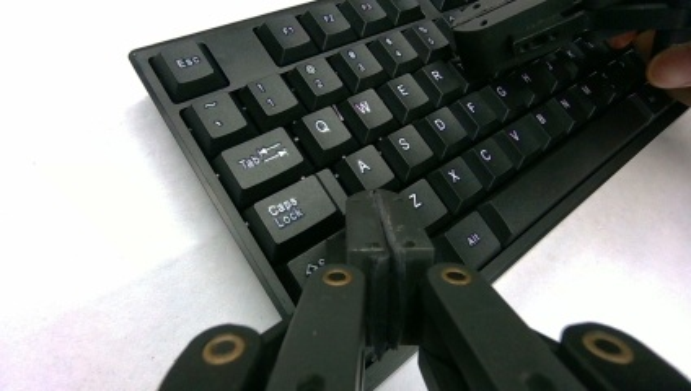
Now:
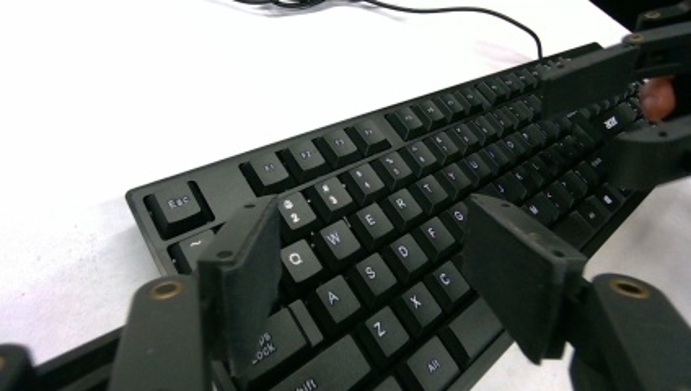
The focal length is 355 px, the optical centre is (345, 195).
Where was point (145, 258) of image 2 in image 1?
[160, 131]
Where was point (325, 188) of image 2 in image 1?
[351, 54]
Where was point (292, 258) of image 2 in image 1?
[318, 125]
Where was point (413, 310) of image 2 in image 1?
[451, 184]
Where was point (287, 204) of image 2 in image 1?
[310, 69]
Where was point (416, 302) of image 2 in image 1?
[454, 176]
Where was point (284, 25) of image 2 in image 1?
out of view
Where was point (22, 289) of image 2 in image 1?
[32, 157]
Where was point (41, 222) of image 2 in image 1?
[43, 91]
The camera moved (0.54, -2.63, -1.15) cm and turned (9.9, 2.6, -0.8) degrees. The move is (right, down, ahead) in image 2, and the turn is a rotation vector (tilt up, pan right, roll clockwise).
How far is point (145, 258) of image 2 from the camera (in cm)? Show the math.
Match in image 1: (160, 131)
Lens distortion: small
Without the rotation = (160, 131) rotated by (-9.9, -2.6, 0.8) degrees = (143, 190)
Parallax in y = 190 − 258 = -68 px
Pixels from centre = 190 − 195 = -5 px
Depth = (focal length × move down − pixels from centre × move ahead) / parallax = (355 × (-2.63) − (-5) × (-1.15)) / (-68) = (-933.65 − 5.75) / (-68) = -939.4 / (-68) = 13.8 cm
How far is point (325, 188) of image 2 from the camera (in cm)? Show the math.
Match in image 1: (351, 54)
Lens distortion: small
Without the rotation = (351, 54) rotated by (-9.9, -2.6, 0.8) degrees = (336, 121)
Parallax in y = 121 − 188 = -67 px
Pixels from centre = 121 − 195 = -74 px
Depth = (focal length × move down − pixels from centre × move ahead) / parallax = (355 × (-2.63) − (-74) × (-1.15)) / (-67) = (-933.65 − 85.1) / (-67) = -1018.75 / (-67) = 15.2 cm
